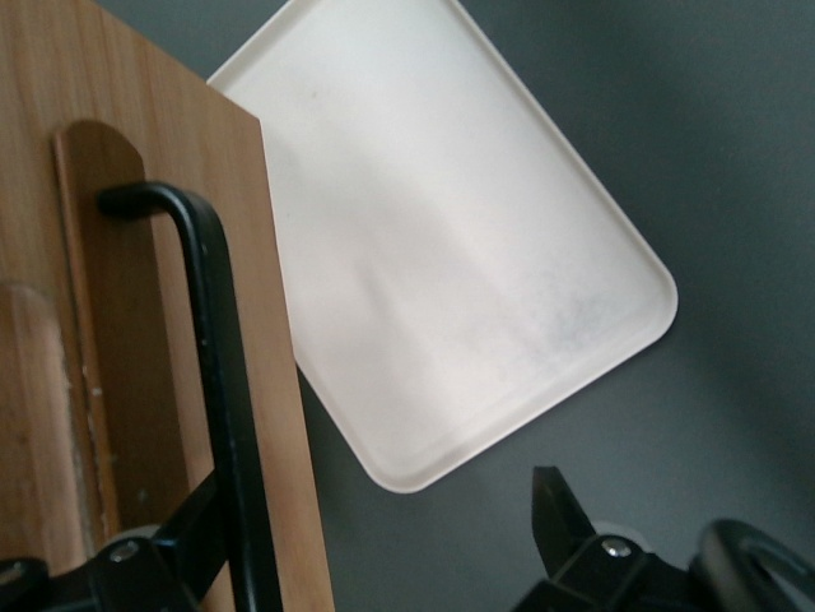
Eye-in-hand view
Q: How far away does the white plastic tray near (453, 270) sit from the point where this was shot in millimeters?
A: 380 millimetres
